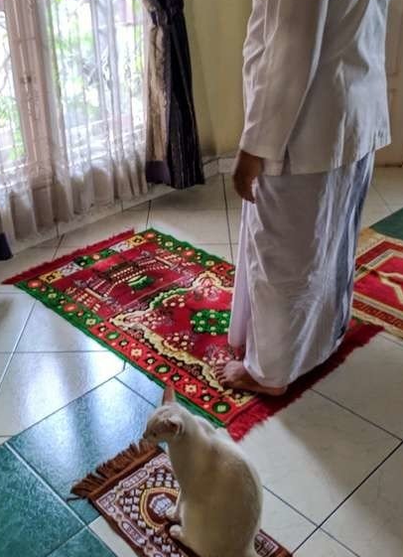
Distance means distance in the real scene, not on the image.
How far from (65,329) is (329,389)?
97cm

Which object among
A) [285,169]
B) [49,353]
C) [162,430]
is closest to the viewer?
[162,430]

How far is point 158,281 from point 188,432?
4.02 feet

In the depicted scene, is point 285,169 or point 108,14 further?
point 108,14

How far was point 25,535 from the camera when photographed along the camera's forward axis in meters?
1.40

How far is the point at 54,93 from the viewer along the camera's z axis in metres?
2.50

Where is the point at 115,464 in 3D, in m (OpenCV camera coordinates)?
(-0.24, 0.51, 1.58)

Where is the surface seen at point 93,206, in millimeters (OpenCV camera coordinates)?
(-562, -379, 2939)

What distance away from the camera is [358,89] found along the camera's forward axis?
1404 mm

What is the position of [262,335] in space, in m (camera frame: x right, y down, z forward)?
(0.18, 0.16, 1.69)

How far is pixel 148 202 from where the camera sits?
3.14m

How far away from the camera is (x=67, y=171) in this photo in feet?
8.82

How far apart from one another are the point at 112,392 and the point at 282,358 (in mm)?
554

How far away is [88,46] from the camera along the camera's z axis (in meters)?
2.54

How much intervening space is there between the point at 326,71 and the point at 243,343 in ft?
3.10

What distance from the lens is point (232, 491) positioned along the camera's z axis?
1.21 metres

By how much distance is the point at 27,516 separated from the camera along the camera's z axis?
4.74 feet

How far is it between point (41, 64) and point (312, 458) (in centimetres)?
192

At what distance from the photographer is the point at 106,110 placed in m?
2.72

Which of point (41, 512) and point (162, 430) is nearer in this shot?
point (162, 430)

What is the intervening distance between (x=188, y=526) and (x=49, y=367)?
2.77 ft

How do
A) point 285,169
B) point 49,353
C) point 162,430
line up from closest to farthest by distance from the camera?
1. point 162,430
2. point 285,169
3. point 49,353

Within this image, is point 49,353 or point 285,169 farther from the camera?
point 49,353
